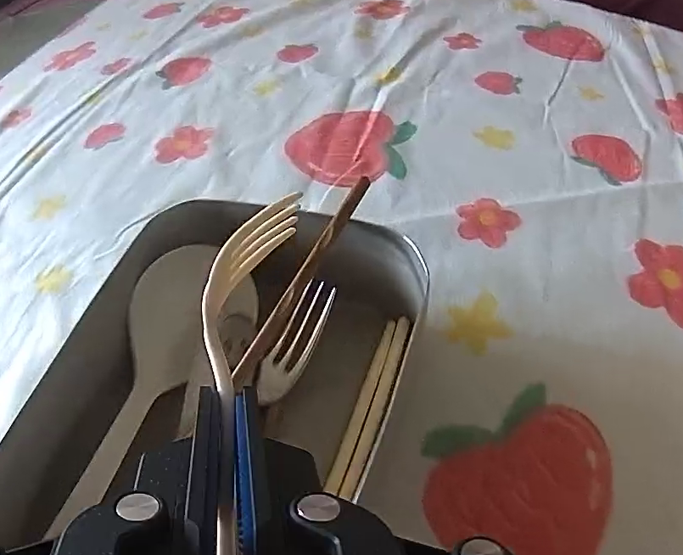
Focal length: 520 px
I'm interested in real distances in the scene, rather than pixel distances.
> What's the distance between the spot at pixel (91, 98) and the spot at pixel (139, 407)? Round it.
34 centimetres
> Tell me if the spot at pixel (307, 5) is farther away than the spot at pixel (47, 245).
Yes
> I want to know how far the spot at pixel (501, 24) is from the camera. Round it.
43 centimetres
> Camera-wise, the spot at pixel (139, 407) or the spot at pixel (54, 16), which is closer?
The spot at pixel (139, 407)
